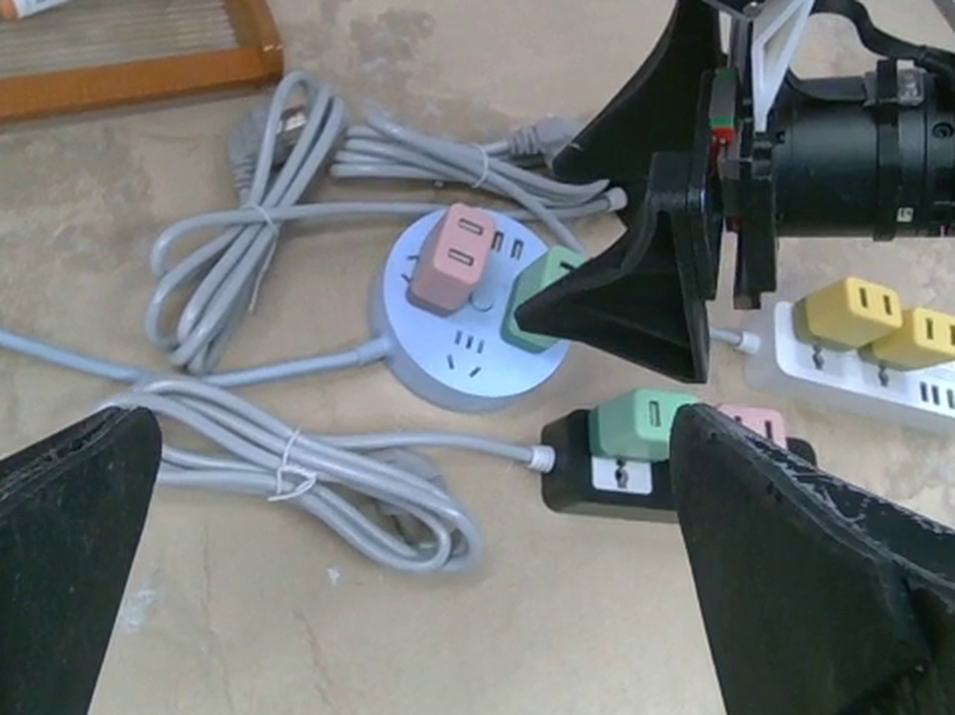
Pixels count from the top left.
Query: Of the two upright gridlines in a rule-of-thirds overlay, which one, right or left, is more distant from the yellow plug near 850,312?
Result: left
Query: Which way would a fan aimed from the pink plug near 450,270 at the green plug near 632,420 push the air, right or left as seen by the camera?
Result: right
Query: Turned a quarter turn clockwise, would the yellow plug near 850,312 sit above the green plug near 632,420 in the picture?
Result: no
